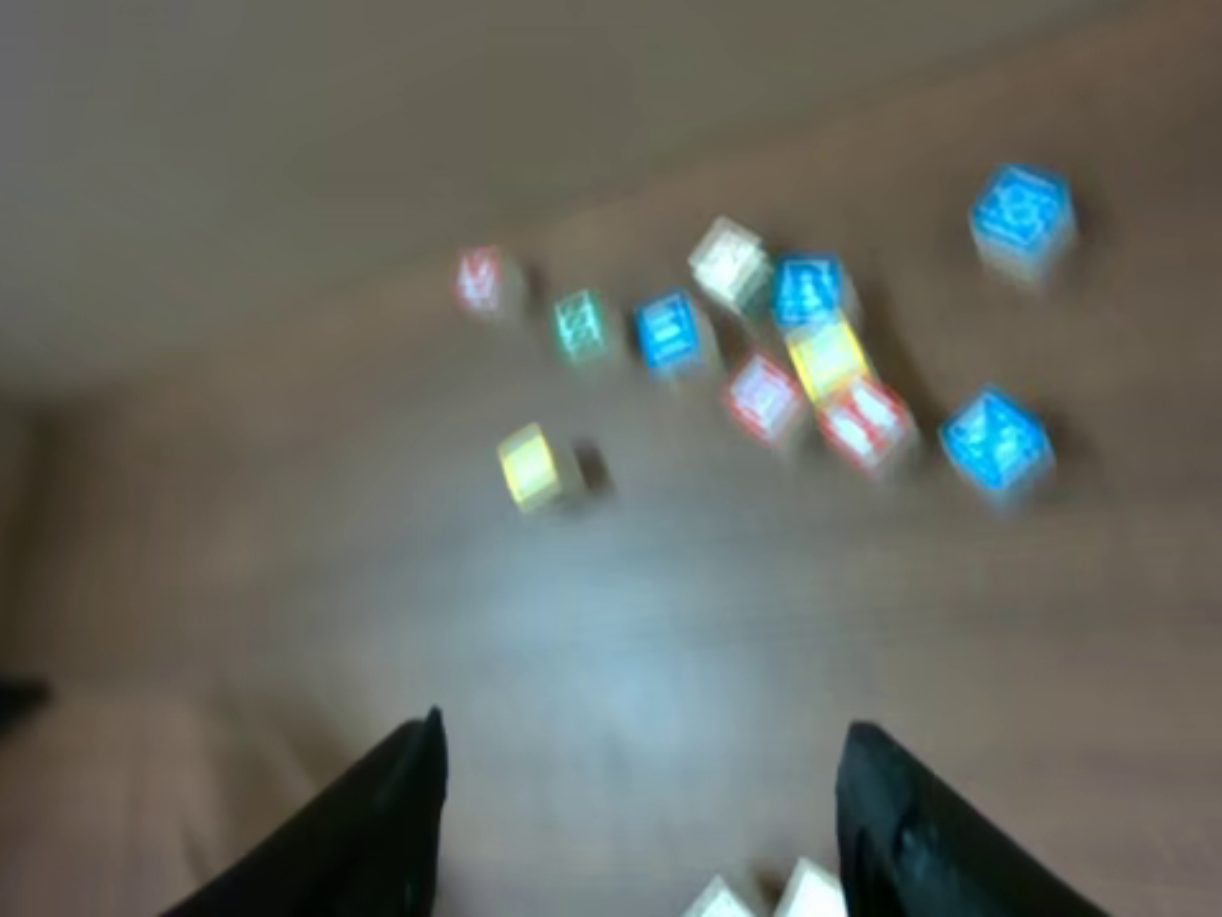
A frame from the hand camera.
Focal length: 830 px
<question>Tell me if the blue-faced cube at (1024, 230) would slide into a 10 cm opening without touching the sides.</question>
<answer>Yes.</answer>
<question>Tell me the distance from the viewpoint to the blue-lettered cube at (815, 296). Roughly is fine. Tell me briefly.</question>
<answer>About 38 cm from the camera.</answer>
